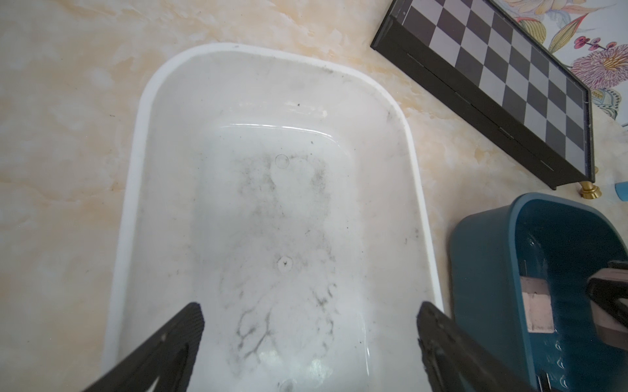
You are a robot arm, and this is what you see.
You point straight at the white tub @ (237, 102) after moving 56 mm to the left and 69 mm up.
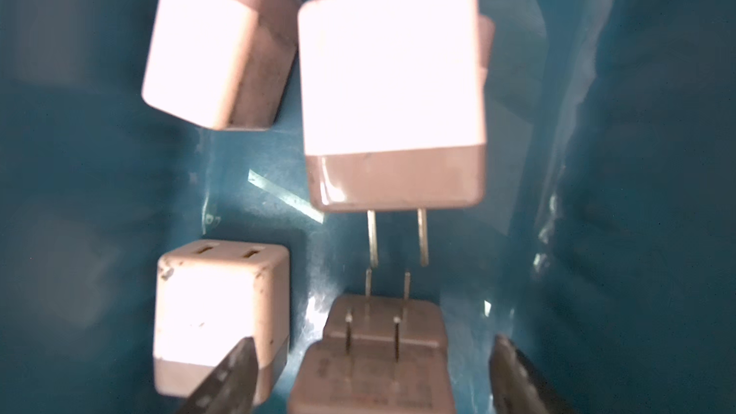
You point straight at the teal tub @ (679, 145) after moving 74 mm to the right and 58 mm up.
